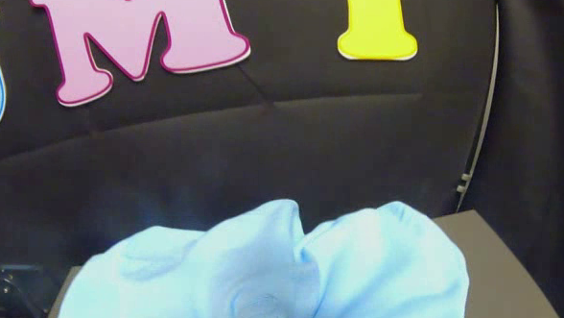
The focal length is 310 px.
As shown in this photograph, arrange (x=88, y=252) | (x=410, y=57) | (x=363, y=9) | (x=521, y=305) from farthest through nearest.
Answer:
(x=88, y=252)
(x=410, y=57)
(x=363, y=9)
(x=521, y=305)

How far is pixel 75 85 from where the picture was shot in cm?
45.9

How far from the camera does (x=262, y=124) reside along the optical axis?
1.841ft

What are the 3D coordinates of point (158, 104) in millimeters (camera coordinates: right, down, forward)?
(-210, -115, 511)

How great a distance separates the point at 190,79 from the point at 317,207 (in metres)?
0.395

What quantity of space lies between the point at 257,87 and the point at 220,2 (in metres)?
0.185

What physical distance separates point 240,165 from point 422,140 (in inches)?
15.30

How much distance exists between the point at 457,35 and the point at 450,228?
0.523m

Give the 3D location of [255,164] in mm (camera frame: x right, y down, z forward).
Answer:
(-50, 12, 594)

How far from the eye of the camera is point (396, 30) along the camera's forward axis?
507mm

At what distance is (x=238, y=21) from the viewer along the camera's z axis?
18.55 inches

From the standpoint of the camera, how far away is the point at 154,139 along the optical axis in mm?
536

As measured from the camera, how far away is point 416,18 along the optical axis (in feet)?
1.637

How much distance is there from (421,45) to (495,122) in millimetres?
284

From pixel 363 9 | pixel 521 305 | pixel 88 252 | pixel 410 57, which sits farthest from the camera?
pixel 88 252

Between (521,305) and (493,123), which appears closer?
(521,305)

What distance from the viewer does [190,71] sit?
0.497 m

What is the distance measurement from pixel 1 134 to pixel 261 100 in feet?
1.758

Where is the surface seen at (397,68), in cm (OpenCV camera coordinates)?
(21.6, -20.1, 54.5)

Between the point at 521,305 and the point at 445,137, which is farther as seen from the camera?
the point at 445,137

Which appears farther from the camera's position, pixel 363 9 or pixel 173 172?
pixel 173 172

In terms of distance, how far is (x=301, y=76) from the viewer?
0.532 meters

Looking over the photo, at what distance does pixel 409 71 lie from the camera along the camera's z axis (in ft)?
1.807
